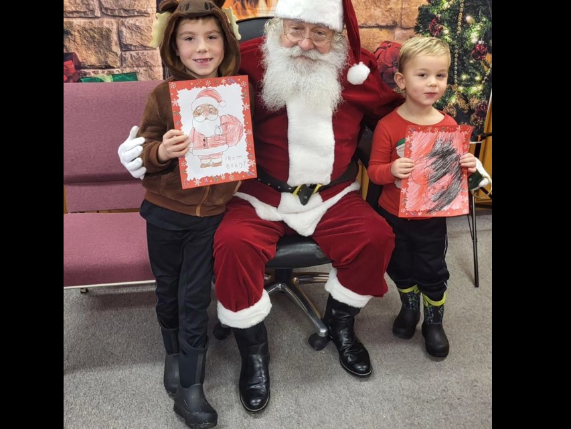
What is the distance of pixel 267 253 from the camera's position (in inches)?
56.3

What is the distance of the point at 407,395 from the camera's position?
154 centimetres

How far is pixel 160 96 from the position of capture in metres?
1.36

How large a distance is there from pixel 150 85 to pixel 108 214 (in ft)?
2.06

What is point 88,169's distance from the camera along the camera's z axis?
1.90m

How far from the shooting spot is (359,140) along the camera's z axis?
67.9 inches

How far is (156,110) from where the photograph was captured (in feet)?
4.47

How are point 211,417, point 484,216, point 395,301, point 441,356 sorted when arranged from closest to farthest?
point 211,417 → point 441,356 → point 395,301 → point 484,216

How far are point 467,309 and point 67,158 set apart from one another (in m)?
1.94

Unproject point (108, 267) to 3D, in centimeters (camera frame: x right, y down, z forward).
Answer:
(-61, 18, 148)

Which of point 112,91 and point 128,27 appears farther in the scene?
point 128,27

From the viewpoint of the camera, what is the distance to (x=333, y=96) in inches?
59.4

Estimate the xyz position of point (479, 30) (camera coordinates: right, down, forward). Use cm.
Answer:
(111, -105, 250)

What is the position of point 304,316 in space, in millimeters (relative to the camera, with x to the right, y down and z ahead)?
(88, 459, 1966)

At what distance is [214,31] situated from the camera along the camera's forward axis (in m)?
1.32

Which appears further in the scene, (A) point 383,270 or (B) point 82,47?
(B) point 82,47

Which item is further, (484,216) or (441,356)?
(484,216)

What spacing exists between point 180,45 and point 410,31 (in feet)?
5.60

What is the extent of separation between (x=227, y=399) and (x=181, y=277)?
1.54ft

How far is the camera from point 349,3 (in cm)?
146

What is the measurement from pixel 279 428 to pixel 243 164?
858 millimetres

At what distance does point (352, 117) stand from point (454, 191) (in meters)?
0.45

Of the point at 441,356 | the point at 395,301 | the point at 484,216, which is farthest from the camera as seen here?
the point at 484,216
